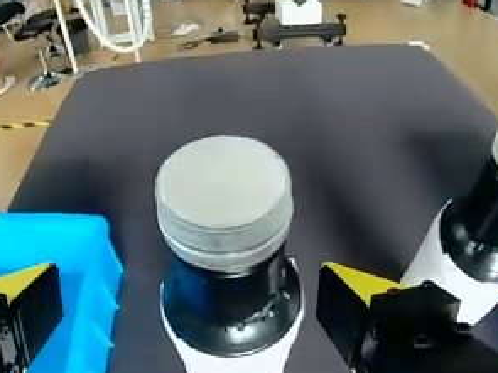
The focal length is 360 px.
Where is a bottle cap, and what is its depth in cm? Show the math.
Pixel: (221, 184)
Edge pixels: (158, 210), (291, 198)
Span in the image = √((291 - 158)² + (210 - 198)²) = 134 px
Actual span ≈ 3.6 cm
Distance from the camera = focal length · actual span / span in the image = 360 · 3.6 / 134 = 9.7 cm
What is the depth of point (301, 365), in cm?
21.8
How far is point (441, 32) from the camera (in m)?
2.539
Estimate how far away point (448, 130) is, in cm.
40.2
